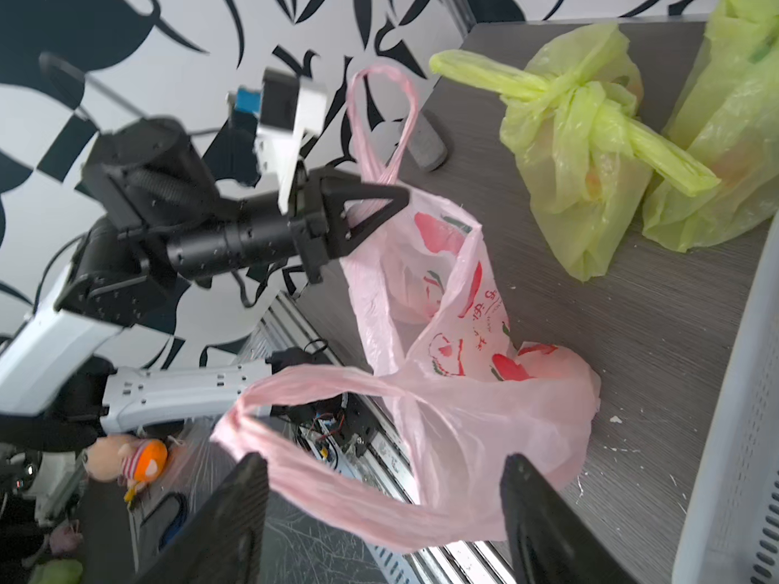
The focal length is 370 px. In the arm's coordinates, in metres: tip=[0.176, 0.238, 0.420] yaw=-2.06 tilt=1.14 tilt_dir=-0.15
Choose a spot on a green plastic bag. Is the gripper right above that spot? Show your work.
Green plastic bag: pixel (575, 136)
Spot straight below the gripper: (631, 506)
Error right in the image ≈ 0.060 m (measured in the arm's xy plane; from this camera angle, the point appears left of the landing spot)
Error up in the image ≈ 0.289 m
Image right, in the arm's axes = (cos(yaw), sin(yaw)) = (cos(-2.06), sin(-2.06)) = (-0.470, -0.883)
Image up, in the arm's axes = (-sin(yaw), cos(yaw)) = (0.883, -0.470)
Move = error right × image right + error up × image up = 0.060 × (-0.470, -0.883) + 0.289 × (0.883, -0.470) = (0.227, -0.189) m
Target = tip + move = (0.176, 0.238) + (0.227, -0.189) = (0.403, 0.049) m
Length of the move = √(0.227² + (-0.189)²) = 0.295 m
Lined up (within 0.02 m)? 0.295 ≥ 0.02, so no
